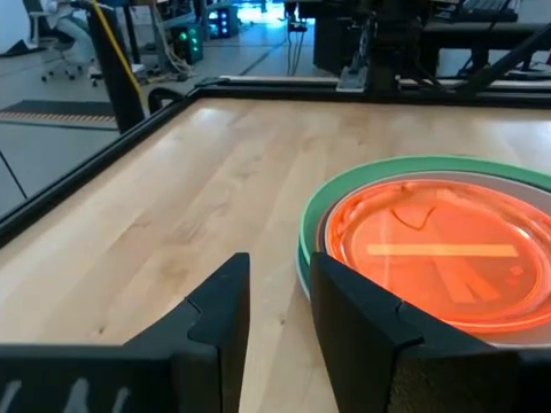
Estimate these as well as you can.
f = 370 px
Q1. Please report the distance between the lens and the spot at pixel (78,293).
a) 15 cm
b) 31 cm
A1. b

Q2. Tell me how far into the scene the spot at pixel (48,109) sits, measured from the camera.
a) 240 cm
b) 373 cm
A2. b

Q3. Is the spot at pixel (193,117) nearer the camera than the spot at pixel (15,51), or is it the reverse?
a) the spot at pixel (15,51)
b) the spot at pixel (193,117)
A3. b

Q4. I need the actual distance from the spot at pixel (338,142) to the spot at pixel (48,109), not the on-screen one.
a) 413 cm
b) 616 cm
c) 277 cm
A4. a

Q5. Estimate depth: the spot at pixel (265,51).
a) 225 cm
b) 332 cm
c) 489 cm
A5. c

